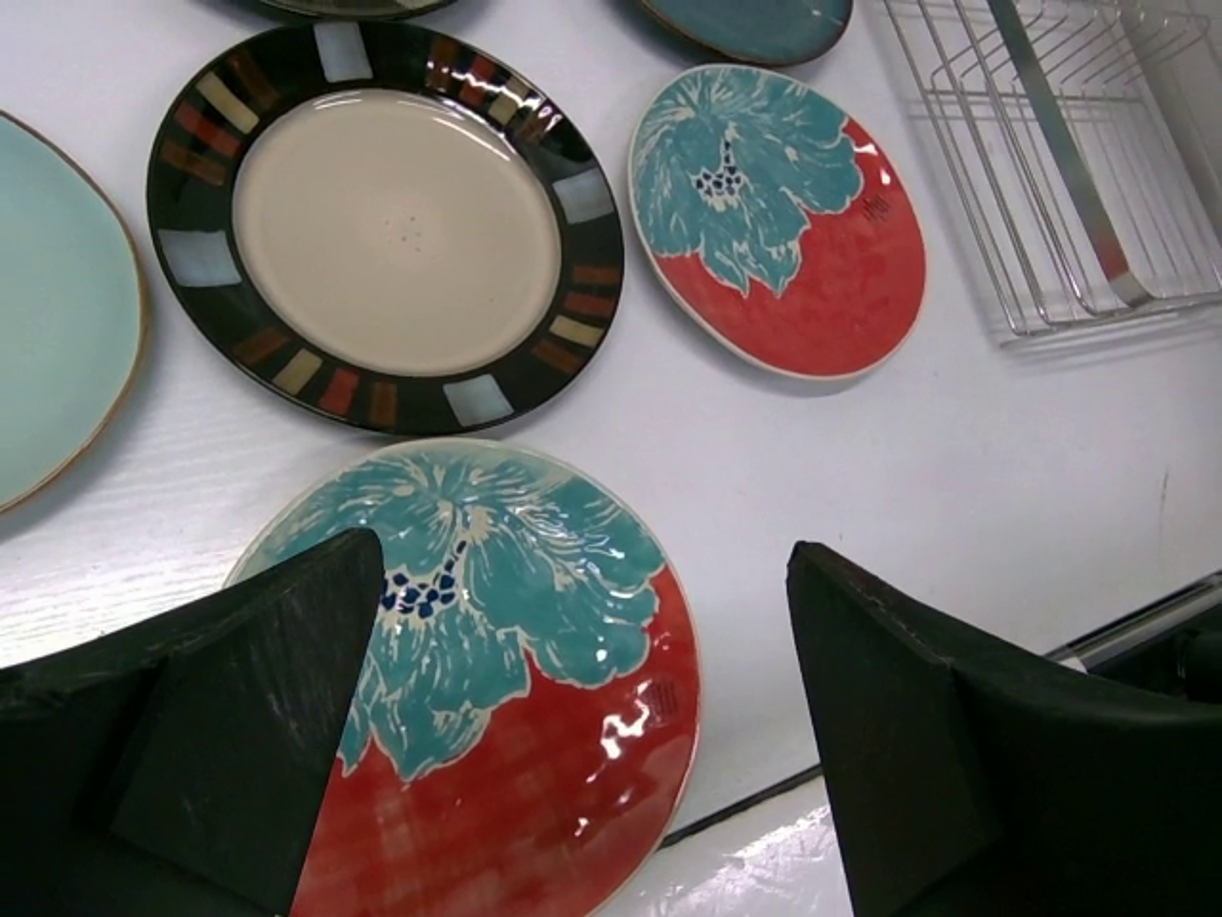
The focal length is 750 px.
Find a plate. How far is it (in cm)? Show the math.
Position in the image: (384, 220)
Edge pixels: (166, 116), (603, 335)
Span in the image = sqrt((603 - 166)^2 + (335 - 116)^2) = 489 px
Real span ≈ 21.8 cm
Depth = focal length * real span / span in the image = 750 * 21.8 / 489 = 33.4 cm
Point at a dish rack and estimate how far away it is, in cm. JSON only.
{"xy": [1058, 144], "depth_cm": 44.6}
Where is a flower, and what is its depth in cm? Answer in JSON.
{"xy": [739, 151], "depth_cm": 47.4}
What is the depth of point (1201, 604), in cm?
55.0
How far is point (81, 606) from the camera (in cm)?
29.1
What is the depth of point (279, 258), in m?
0.344
